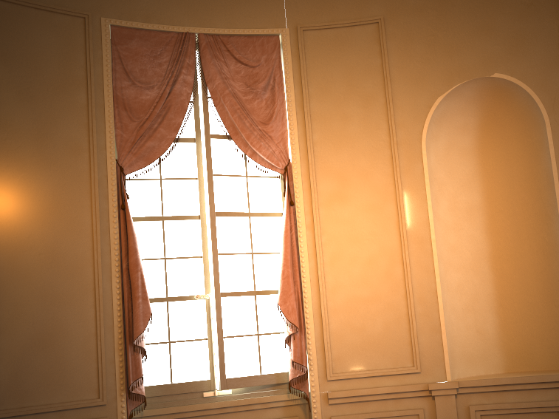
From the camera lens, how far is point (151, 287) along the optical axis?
16.4ft

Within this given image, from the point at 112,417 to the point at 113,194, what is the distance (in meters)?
1.54

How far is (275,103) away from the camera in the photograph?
522cm

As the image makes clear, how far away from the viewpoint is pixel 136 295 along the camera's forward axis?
4.56 m

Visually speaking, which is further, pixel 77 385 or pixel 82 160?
pixel 82 160

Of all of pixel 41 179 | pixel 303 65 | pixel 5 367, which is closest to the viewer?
pixel 5 367

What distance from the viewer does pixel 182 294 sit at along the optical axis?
16.5 ft

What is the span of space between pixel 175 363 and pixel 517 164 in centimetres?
308

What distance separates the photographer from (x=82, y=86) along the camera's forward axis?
16.1 feet

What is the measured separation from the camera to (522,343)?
4928mm

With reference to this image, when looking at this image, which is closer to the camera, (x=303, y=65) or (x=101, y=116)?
(x=101, y=116)

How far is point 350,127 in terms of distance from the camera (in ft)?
17.0

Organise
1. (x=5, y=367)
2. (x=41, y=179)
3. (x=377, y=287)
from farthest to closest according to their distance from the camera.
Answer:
(x=377, y=287)
(x=41, y=179)
(x=5, y=367)

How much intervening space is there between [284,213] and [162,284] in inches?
42.0

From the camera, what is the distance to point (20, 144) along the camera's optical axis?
459 centimetres

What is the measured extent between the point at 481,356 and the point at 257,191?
2.20 meters

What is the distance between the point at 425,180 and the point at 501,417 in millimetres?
1835

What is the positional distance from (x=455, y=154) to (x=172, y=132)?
2251mm

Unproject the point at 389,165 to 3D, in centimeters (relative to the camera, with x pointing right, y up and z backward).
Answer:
(86, 34, -507)

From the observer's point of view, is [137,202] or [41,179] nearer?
[41,179]

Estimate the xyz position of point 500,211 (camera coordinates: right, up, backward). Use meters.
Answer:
(1.78, -0.01, -5.17)

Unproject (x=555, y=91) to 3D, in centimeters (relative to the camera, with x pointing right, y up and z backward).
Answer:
(200, 86, -466)

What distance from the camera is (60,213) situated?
4.62 m
